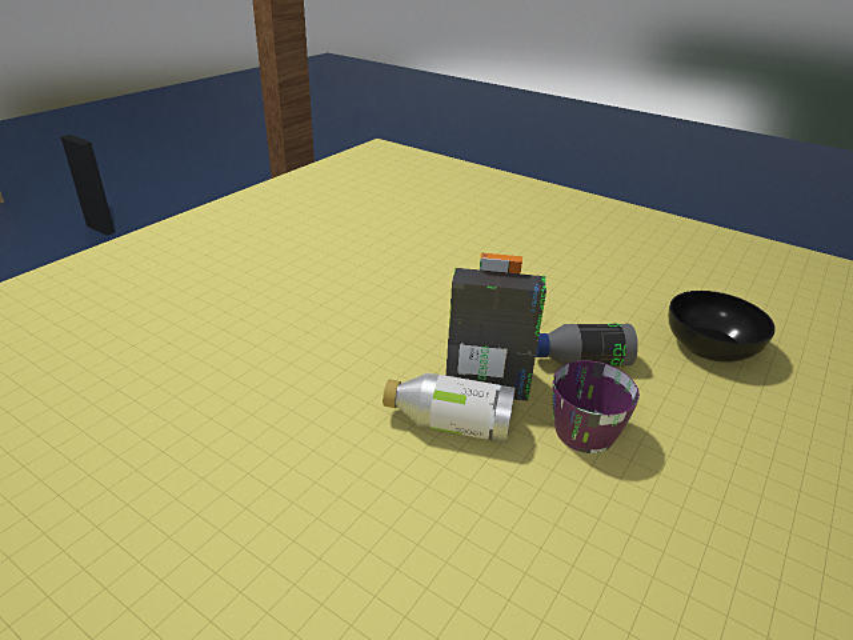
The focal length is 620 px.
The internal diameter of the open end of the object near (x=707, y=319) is 12 cm.
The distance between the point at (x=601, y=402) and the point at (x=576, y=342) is 9 cm.
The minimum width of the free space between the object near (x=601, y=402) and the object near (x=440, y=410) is 4 cm.
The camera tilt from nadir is 56°.
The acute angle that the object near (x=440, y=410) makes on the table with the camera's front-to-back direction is 78°.
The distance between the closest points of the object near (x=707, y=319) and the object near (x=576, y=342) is 6 cm.
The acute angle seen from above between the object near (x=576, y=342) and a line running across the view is 3°.
